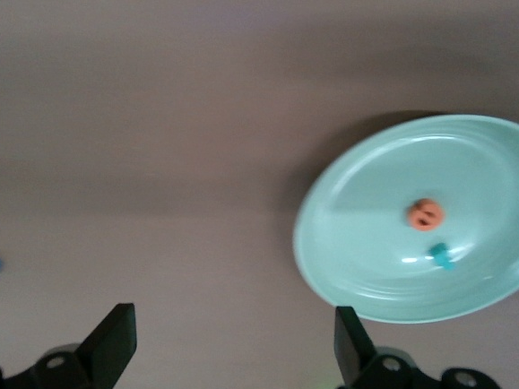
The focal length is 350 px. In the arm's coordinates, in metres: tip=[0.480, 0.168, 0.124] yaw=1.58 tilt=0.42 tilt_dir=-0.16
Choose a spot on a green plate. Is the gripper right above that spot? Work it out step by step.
Green plate: pixel (366, 240)
Going straight down, the gripper lands at: (257, 179)
Offset right in the image ≈ 0.092 m
Offset up in the image ≈ -0.053 m
Image right, in the arm's axes = (cos(yaw), sin(yaw)) = (cos(1.58), sin(1.58)) = (-0.009, 1.000)
Image up, in the arm's axes = (-sin(yaw), cos(yaw)) = (-1.000, -0.009)
Move = offset right · image right + offset up · image up = 0.092 · (-0.009, 1.000) + (-0.053) · (-1.000, -0.009) = (0.052, 0.092) m
Goal = tip + move = (0.480, 0.168) + (0.052, 0.092) = (0.532, 0.260) m
Distance to move = √(0.052² + 0.092²) = 0.106 m
Lined up (within 0.02 m)? 0.106 ≥ 0.02, so no
